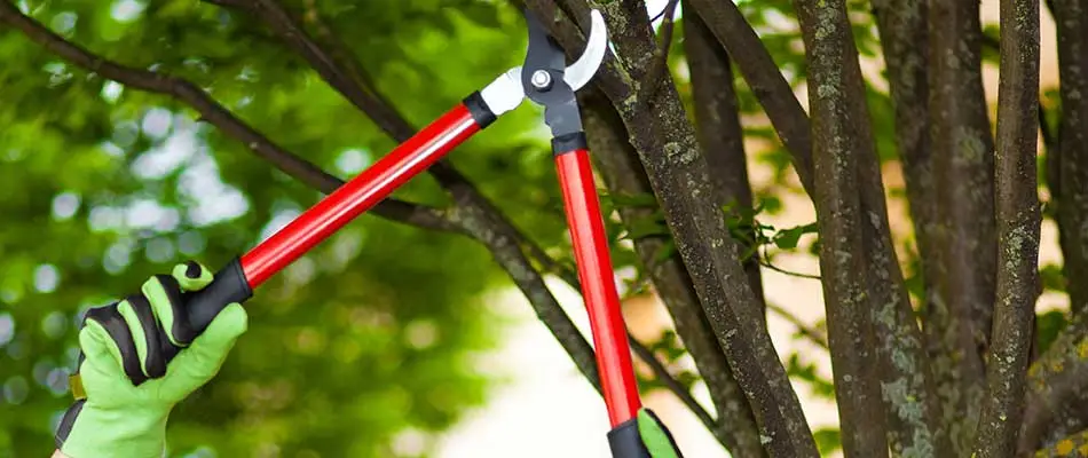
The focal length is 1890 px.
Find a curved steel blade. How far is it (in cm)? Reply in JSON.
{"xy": [589, 54], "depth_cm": 175.1}
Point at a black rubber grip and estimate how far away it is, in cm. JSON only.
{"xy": [213, 301], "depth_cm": 195.3}
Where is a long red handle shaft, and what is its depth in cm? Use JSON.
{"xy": [599, 286], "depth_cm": 181.5}
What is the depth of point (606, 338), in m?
1.81
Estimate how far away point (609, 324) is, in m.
1.81
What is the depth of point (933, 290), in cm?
229.6
